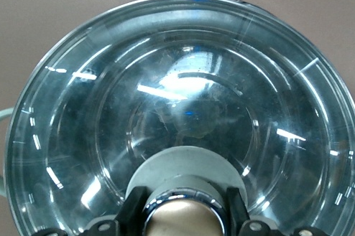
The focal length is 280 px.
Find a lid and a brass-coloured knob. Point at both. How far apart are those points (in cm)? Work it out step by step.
Lid: pixel (187, 86), depth ≈ 19.0 cm
Brass-coloured knob: pixel (184, 232), depth ≈ 12.9 cm
Gap in the image plane ≈ 7.0 cm
Depth gap = 19.0 - 12.9 = 6.1 cm
Straight-line distance = √(gap in the image plane² + depth gap²) = √(7.0² + 6.1²) = 9.3 cm
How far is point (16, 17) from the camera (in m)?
0.299
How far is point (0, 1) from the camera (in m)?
0.296
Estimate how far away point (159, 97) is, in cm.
19.1
